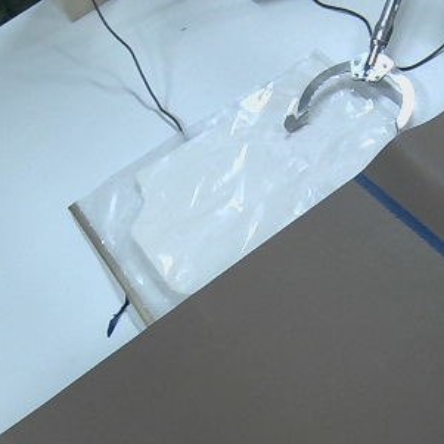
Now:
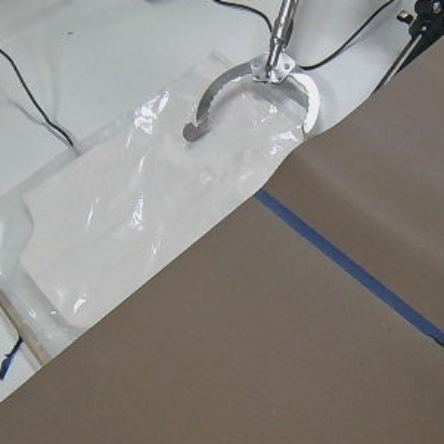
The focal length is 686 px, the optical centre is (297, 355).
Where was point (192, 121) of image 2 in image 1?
[293, 113]
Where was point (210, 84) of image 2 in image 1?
[311, 81]
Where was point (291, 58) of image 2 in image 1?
[389, 58]
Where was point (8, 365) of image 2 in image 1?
[115, 324]
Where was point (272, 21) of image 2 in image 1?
[372, 24]
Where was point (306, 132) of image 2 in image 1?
[399, 127]
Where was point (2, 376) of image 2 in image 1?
[109, 334]
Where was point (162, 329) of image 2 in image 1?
[265, 294]
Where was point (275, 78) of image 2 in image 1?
[372, 77]
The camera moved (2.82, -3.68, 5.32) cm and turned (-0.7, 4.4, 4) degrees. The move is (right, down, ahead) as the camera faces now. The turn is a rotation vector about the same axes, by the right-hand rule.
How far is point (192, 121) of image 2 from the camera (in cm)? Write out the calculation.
Match in image 1: (293, 113)
Lens distortion: small
Corrected for the turn = (293, 113) rotated by (0.7, -4.4, -4) degrees = (223, 105)
Parallax in x = 223 - 192 = 31 px
Pixels from centre = 223 - 297 = -74 px
Depth = (focal length × move right - pixels from centre × move ahead) / parallax = (686 × 2.82 - (-74) × 5.32) / 31 = (1934.52 - (-393.68)) / 31 = 2328.2 / 31 = 75.1 cm
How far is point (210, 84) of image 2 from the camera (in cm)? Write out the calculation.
Match in image 1: (311, 81)
Lens distortion: small
Corrected for the turn = (311, 81) rotated by (0.7, -4.4, -4) degrees = (239, 72)
Parallax in x = 239 - 210 = 29 px
Pixels from centre = 239 - 297 = -58 px
Depth = (focal length × move right - pixels from centre × move ahead) / parallax = (686 × 2.82 - (-58) × 5.32) / 29 = (1934.52 - (-308.56)) / 29 = 2243.08 / 29 = 77.3 cm
